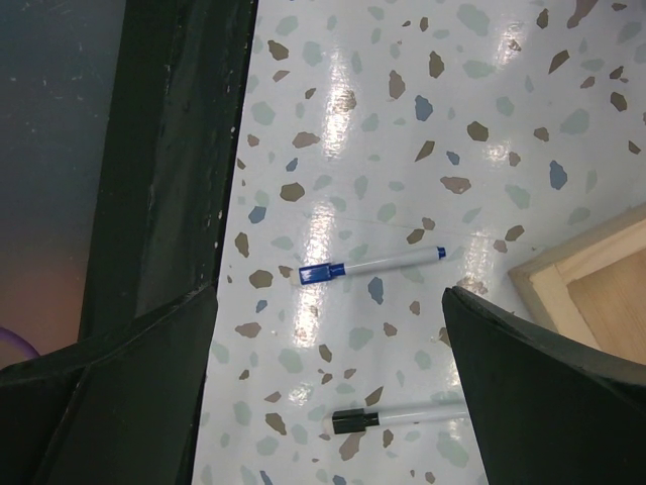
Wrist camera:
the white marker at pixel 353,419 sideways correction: 0.7 inches right.
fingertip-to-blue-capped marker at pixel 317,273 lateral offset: 0.3 inches left.
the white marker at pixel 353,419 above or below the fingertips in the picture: Below.
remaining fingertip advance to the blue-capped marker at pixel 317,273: 3.5 inches.
